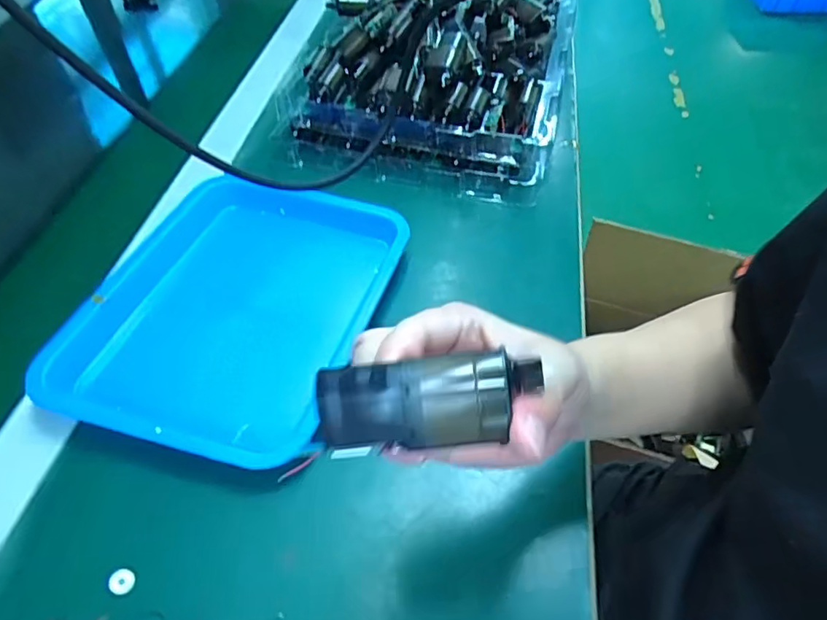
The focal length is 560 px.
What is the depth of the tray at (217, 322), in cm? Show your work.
Opposite edges: (325, 193), (197, 457)
Actual size ≈ 25.4 cm
Size in pixels = √((325 - 197)² + (457 - 193)²) = 293 px
Depth = focal length · actual size / size in pixels = 560 · 25.4 / 293 = 48.5 cm
